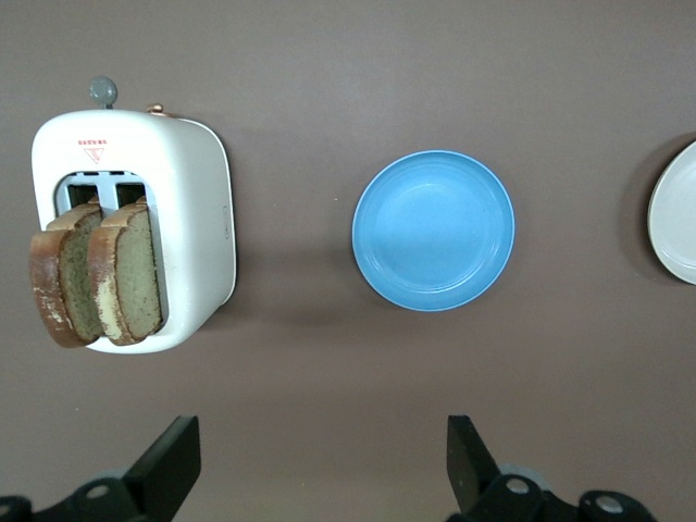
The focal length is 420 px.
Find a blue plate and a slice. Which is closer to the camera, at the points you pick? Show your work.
Blue plate: at (433, 223), depth ≈ 52.7 cm
Slice: at (59, 247), depth ≈ 30.6 cm
Compare the depths: 30.6 < 52.7
Answer: slice
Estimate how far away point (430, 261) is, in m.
0.538
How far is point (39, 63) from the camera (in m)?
0.479
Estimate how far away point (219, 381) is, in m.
0.578
